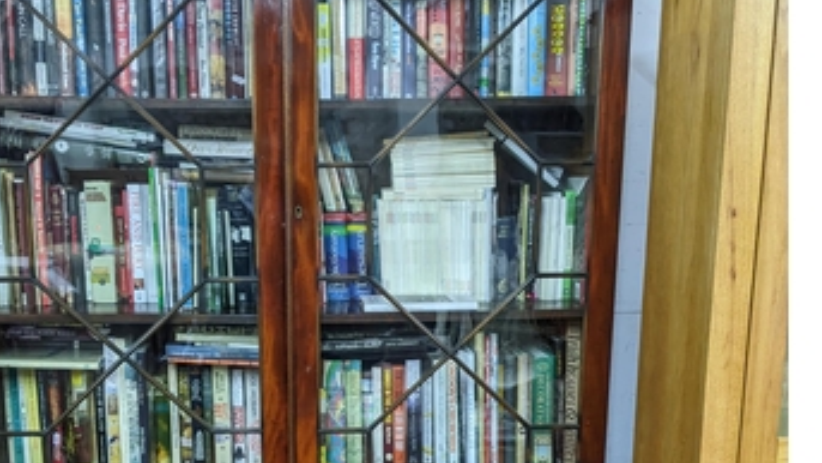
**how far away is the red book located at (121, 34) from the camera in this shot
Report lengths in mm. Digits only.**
2149

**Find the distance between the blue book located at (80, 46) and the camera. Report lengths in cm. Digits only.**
214.6

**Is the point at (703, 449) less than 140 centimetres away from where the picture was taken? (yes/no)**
No.

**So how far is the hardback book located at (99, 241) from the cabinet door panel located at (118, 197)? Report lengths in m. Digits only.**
0.089

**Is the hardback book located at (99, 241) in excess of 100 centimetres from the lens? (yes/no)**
Yes.

